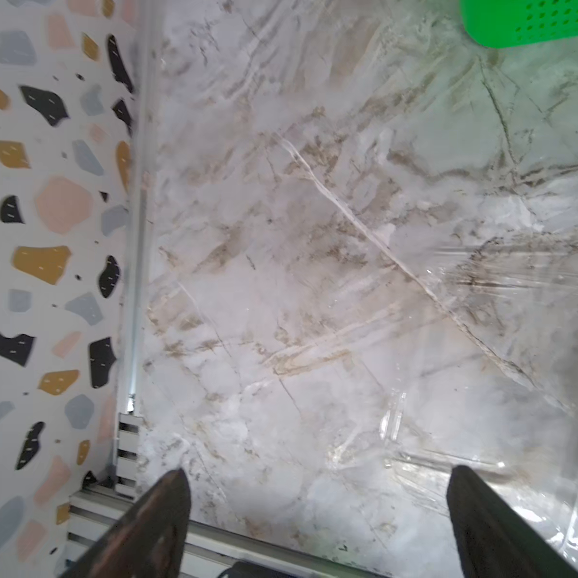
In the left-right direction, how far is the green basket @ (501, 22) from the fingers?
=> right 12.8 centimeters
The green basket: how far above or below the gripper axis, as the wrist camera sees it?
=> up 14.7 centimeters
